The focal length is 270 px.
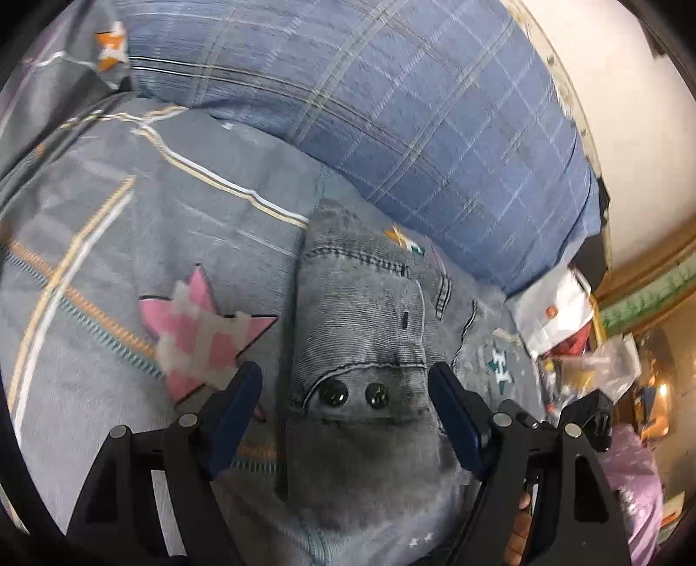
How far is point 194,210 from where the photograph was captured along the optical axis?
158mm

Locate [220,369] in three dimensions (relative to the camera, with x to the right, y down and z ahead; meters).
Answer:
(-0.070, 0.043, 0.134)

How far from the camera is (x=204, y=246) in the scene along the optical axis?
0.15 m

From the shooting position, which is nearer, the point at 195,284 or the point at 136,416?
the point at 136,416

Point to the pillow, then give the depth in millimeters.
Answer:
(392, 131), 331 millimeters

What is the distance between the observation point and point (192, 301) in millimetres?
137

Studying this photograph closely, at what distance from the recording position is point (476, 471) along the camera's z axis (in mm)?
62

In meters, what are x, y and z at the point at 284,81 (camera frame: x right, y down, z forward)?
(-0.077, -0.268, 0.255)

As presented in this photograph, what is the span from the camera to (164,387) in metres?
0.11

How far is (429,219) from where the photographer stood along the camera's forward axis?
1.516ft

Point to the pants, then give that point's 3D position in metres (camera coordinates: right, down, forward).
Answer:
(361,370), at (0.008, 0.040, 0.134)

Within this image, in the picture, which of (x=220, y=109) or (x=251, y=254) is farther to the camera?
(x=220, y=109)

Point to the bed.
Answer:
(87, 331)

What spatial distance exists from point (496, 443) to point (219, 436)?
0.09 meters

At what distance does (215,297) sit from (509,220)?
561mm

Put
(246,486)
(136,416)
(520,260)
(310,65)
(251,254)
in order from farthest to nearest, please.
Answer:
(520,260)
(310,65)
(251,254)
(246,486)
(136,416)

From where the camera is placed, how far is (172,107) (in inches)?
9.07

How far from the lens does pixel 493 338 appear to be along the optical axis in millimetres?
440

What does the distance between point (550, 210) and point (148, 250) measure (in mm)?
723

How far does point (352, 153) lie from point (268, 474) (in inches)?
15.24
